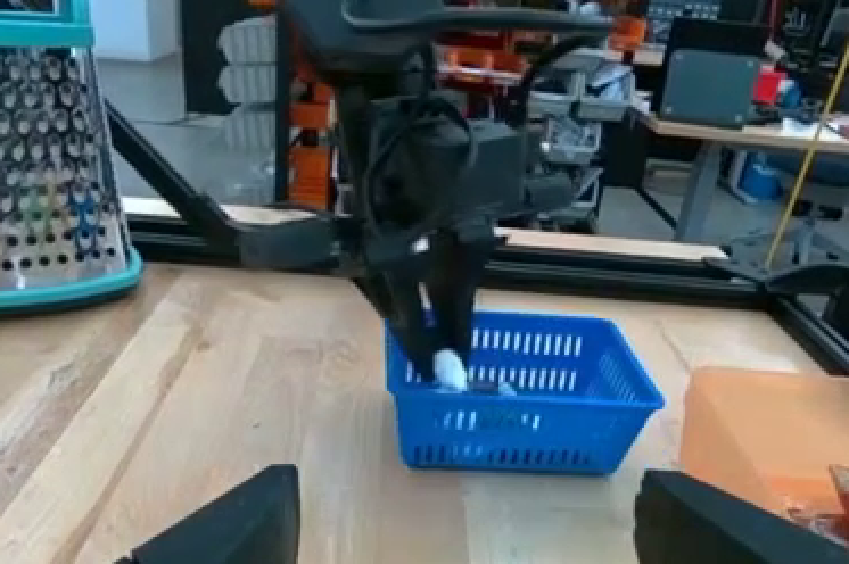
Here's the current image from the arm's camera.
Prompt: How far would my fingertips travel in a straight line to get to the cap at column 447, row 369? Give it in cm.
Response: 29.5 cm.

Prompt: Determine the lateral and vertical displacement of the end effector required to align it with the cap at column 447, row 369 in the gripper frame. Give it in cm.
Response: Right 1.8 cm and down 8.7 cm.

